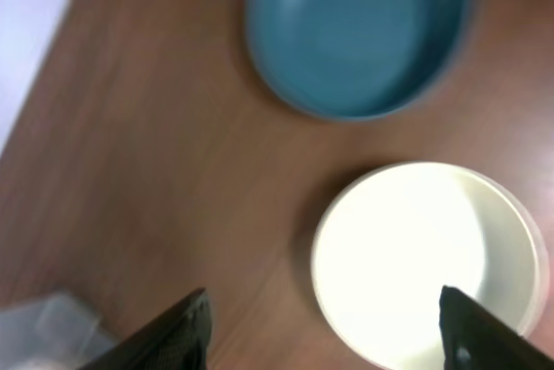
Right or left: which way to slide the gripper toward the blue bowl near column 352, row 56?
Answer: Right.
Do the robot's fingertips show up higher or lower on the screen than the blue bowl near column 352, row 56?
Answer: Lower.
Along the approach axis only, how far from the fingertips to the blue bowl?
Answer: 30.5 cm.
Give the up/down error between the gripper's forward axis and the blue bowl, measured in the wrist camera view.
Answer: 4.8 cm up.
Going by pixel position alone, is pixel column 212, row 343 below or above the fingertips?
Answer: Below.
